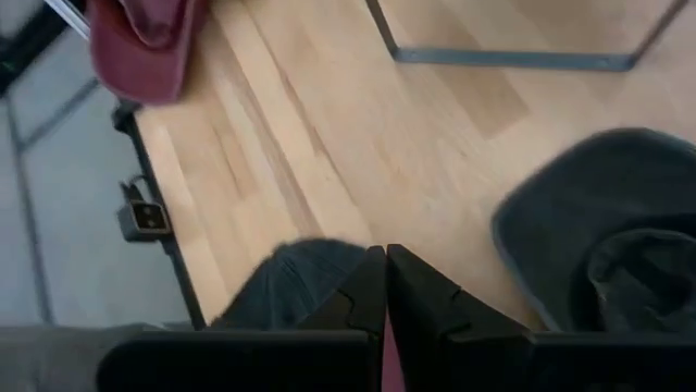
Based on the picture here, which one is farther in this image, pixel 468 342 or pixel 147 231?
pixel 147 231

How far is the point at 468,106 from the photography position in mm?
344

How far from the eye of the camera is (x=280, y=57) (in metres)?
0.434

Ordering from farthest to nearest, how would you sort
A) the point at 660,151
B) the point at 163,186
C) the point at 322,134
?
the point at 163,186 → the point at 322,134 → the point at 660,151

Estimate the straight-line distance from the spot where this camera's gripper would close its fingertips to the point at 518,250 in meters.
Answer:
0.244

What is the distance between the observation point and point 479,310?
0.211ft

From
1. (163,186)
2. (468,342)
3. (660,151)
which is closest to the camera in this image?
(468,342)

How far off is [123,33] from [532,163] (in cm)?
55.5

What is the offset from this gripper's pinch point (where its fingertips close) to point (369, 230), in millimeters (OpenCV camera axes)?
(10, 15, 256)

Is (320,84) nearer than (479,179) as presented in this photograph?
No

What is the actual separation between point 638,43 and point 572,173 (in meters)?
0.125

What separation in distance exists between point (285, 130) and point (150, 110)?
9.36 inches

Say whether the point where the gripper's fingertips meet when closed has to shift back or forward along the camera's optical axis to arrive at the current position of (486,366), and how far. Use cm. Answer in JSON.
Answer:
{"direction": "back", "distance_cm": 6.5}

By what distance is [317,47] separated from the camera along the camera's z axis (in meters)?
0.416

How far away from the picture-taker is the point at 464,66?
1.146ft

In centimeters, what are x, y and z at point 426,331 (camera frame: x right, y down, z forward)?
(1.5, 2.5, 6.6)

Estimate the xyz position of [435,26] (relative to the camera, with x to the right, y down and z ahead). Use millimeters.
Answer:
(91, -179, 366)

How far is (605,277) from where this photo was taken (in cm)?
27.8

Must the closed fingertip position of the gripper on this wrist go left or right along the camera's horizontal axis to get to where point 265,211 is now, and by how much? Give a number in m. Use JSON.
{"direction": "left", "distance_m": 0.109}

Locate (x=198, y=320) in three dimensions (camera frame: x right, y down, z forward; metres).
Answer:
(-0.186, 0.152, 0.431)

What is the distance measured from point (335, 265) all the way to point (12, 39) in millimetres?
762

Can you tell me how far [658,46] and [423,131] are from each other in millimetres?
205

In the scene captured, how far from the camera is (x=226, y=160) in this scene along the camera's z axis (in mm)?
445

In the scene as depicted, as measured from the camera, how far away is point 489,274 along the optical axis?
317mm

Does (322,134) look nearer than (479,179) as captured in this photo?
No

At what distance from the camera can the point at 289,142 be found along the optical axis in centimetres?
41.4

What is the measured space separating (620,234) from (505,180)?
3.85 inches
